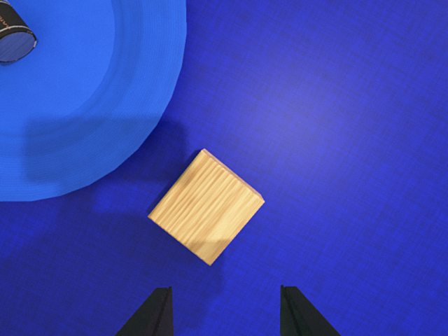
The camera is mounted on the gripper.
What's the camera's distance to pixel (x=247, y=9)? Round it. 7 inches
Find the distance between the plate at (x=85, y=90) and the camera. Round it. 7 inches
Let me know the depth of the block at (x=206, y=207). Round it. 7 inches
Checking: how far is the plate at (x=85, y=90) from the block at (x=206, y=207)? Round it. 4 inches
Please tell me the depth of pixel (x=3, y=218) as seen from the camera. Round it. 8 inches
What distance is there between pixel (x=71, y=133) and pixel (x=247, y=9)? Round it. 5 inches
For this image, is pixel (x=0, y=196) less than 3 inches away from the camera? no
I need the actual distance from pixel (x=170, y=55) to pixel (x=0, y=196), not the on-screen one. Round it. 5 inches
